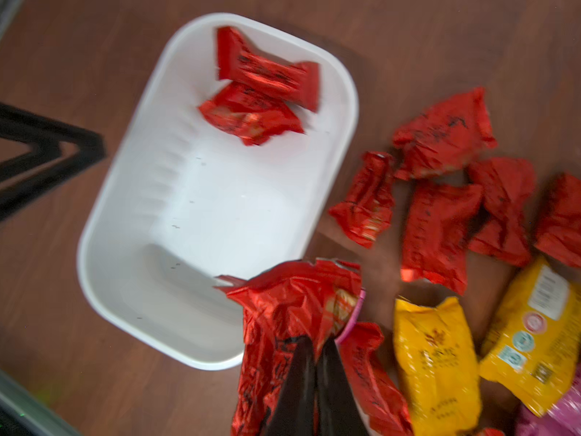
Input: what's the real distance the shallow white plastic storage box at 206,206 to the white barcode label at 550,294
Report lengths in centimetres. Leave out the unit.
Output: 31.7
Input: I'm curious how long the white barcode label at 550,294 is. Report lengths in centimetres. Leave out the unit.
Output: 3.4
